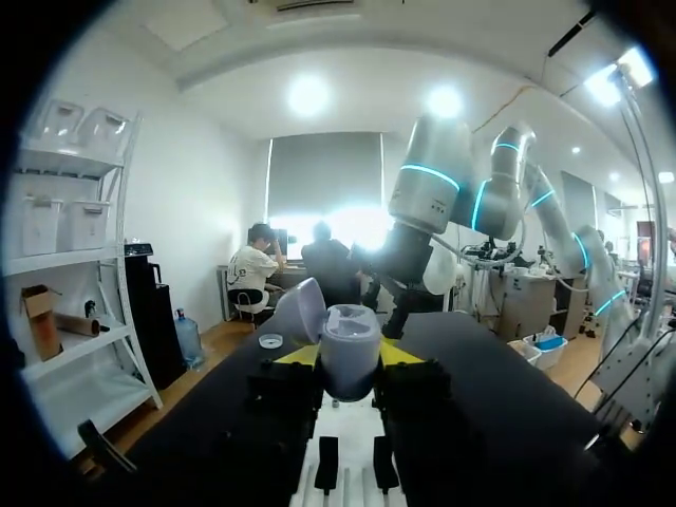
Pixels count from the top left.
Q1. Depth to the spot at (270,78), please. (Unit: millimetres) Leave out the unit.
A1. 1464

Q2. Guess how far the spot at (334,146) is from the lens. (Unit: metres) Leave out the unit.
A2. 2.818

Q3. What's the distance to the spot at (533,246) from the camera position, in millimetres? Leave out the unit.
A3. 2491

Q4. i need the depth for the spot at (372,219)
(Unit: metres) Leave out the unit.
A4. 2.860

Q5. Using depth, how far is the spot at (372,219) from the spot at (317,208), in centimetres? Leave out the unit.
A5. 74.4

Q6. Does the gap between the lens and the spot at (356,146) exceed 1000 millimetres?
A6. Yes.

